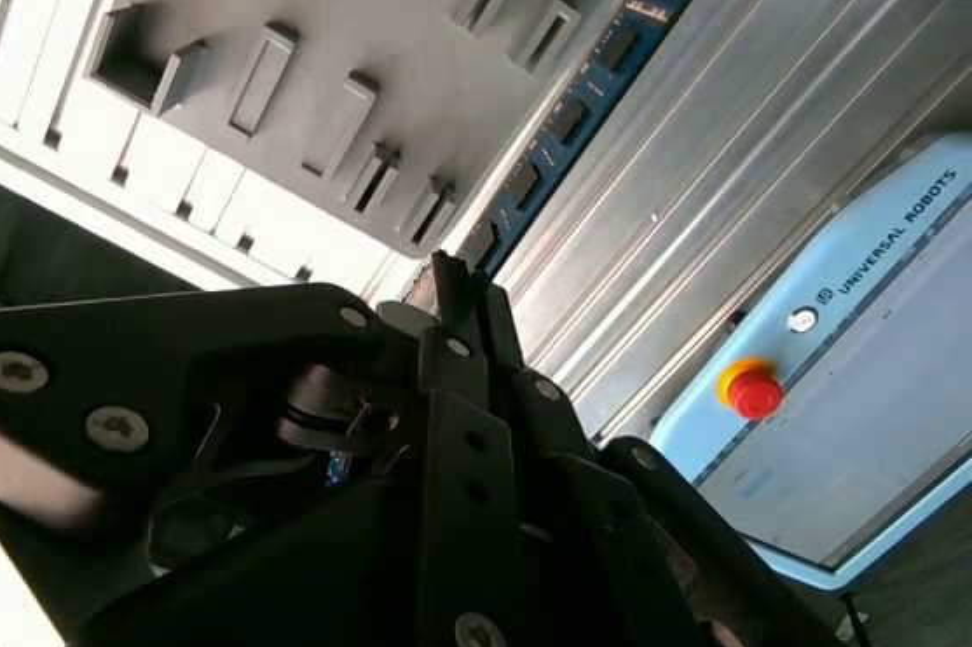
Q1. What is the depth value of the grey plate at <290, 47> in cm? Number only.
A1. 34.3

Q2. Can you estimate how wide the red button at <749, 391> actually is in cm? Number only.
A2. 3.3

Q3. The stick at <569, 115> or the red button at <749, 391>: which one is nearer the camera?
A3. stick

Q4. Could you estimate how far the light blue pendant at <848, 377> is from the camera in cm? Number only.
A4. 42.8

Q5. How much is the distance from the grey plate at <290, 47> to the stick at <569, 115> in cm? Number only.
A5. 22.9

